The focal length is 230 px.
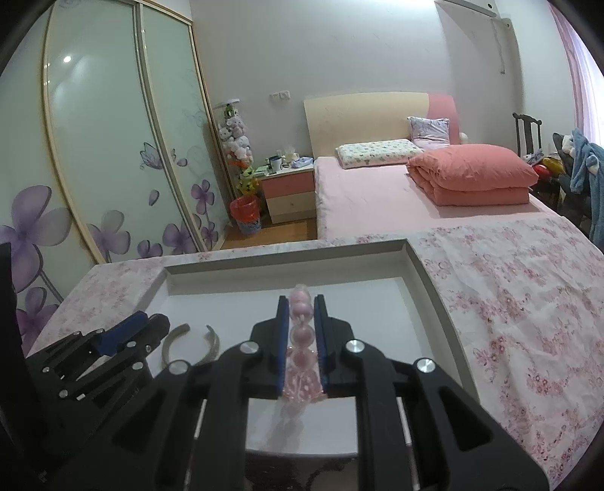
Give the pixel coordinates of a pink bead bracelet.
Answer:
(300, 336)

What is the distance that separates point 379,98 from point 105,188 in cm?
212.9

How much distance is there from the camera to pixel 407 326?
190 millimetres

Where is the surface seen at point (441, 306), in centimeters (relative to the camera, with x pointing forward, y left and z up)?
(16.4, -11.8, -5.0)

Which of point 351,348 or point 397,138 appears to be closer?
point 351,348

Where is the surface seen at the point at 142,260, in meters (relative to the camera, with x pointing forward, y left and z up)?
(0.407, 0.333, -0.029)

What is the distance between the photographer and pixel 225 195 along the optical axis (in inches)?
84.01

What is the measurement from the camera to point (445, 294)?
210 millimetres

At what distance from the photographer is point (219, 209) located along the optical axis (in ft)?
6.574

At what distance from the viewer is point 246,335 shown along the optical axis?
0.713 ft

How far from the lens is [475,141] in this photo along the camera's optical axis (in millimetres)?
1745

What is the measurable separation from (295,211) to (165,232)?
1.113m

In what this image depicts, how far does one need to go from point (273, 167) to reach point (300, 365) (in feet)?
6.466

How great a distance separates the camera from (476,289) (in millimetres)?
199

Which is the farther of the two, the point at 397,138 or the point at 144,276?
the point at 397,138

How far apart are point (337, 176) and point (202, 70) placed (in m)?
1.718

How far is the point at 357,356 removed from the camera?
0.069 m

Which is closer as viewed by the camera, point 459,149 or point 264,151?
point 459,149

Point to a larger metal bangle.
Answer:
(191, 343)
